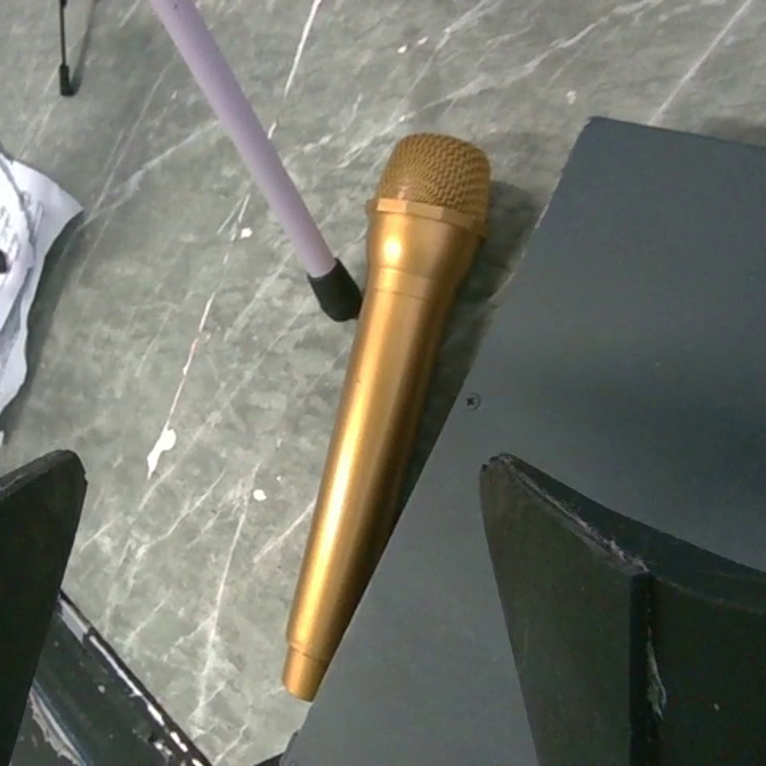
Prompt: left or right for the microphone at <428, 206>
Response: Right.

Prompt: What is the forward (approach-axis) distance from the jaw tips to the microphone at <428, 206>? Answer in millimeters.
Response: Approx. 132 millimeters.

